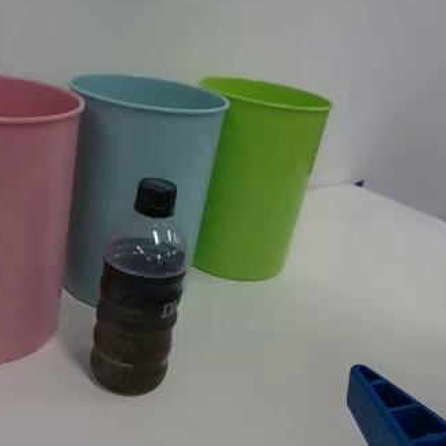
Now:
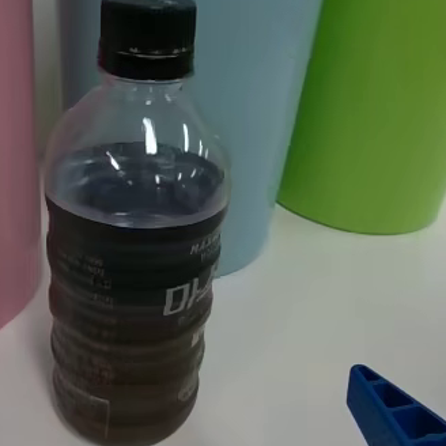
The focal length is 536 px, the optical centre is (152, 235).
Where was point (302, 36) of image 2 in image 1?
[205, 176]
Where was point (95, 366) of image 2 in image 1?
[127, 346]
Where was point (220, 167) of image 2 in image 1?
[183, 251]
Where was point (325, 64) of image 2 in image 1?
[214, 183]
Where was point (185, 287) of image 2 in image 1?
[171, 304]
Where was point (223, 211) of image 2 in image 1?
[185, 269]
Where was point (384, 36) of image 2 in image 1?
[245, 169]
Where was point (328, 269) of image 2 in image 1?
[224, 302]
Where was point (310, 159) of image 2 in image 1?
[208, 237]
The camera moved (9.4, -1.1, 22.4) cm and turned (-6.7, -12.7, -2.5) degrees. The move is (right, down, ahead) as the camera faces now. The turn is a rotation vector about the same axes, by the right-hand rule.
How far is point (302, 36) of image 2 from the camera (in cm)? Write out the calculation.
Match in image 1: (205, 176)
Lens distortion: small
Without the rotation = (205, 176) rotated by (6.7, 12.7, 2.5) degrees = (336, 112)
Shift in y = 112 - 36 = 76 px
Pixels from centre = 112 - 235 = -123 px
Depth = (focal length * move down - pixels from centre * move ahead) / shift = (536 * (-1.1) - (-123) * 22.4) / 76 = (-589.6 - (-2755.2)) / 76 = 2165.6 / 76 = 28.5 cm
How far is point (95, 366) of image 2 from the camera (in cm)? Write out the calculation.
Match in image 1: (127, 346)
Lens distortion: small
Without the rotation = (127, 346) rotated by (6.7, 12.7, 2.5) degrees = (243, 284)
Shift in x = 243 - 95 = 148 px
Pixels from centre = 243 - 152 = 91 px
Depth = (focal length * move right - pixels from centre * move ahead) / shift = (536 * 9.4 - 91 * 22.4) / 148 = (5038.4 - 2038.4) / 148 = 3000 / 148 = 20.3 cm
